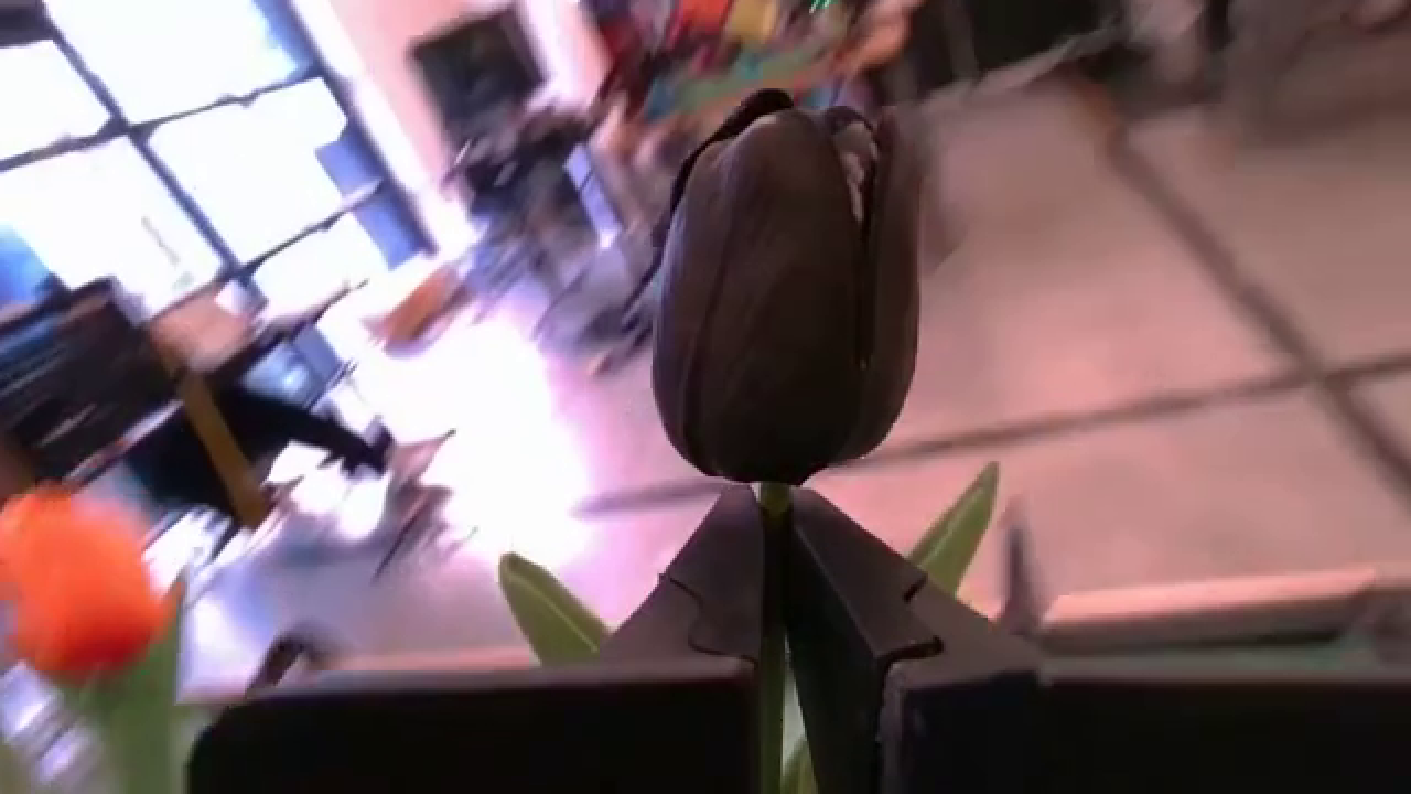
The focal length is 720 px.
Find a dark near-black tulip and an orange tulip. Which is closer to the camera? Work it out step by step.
Dark near-black tulip: pixel (785, 327), depth ≈ 8.6 cm
Orange tulip: pixel (76, 583), depth ≈ 17.5 cm
Compare the depths: 8.6 < 17.5
Closer: dark near-black tulip
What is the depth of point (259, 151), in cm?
390.3
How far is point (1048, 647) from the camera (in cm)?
38.8
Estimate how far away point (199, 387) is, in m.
2.283
